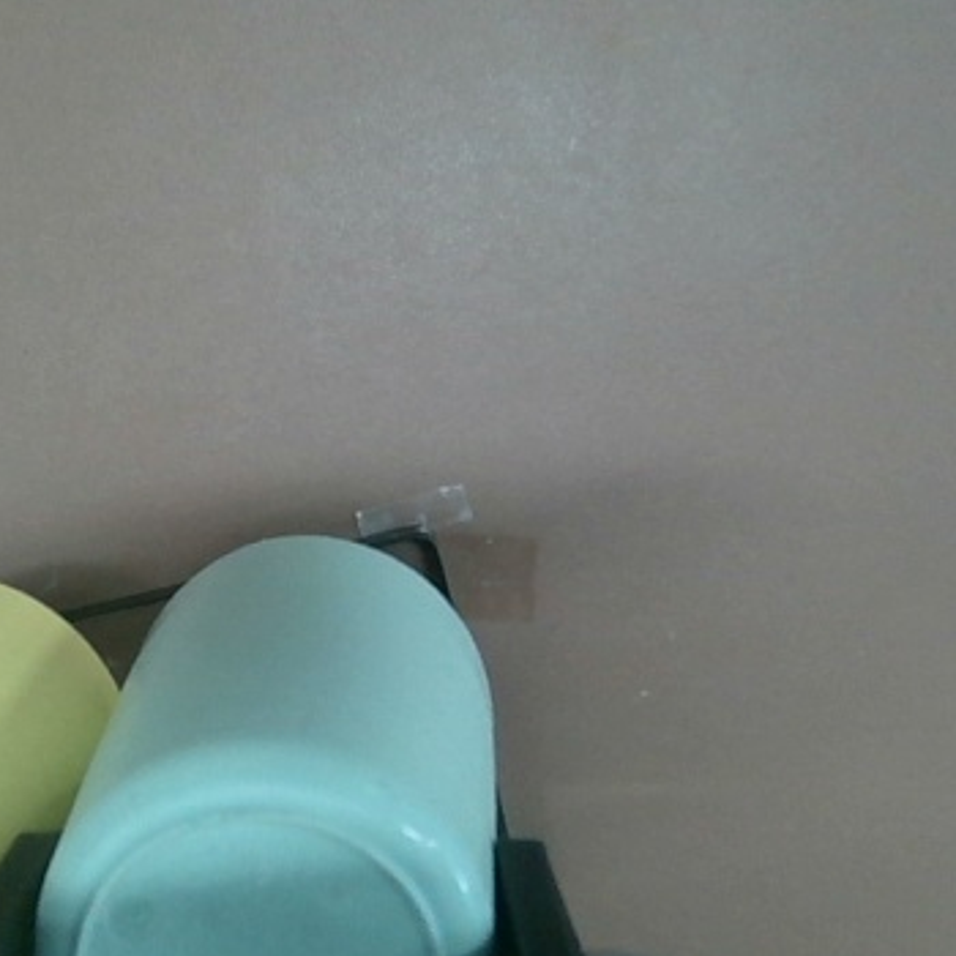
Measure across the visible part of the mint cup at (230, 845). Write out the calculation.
True size ~ 5.4 cm
Endpoints: (61, 845), (495, 845)
Size in the image = 495 - 61 = 434 px
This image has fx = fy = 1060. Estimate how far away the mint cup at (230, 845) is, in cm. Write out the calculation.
Distance = focal length * true size / size in the image = 1060 * 5.4 / 434 = 13.2 cm
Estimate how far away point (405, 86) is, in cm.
27.1
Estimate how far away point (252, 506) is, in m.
0.29
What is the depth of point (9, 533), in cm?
28.8
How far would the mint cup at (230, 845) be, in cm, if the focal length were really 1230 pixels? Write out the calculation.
Distance = focal length * true size / size in the image = 1230 * 5.4 / 434 = 15.3 cm
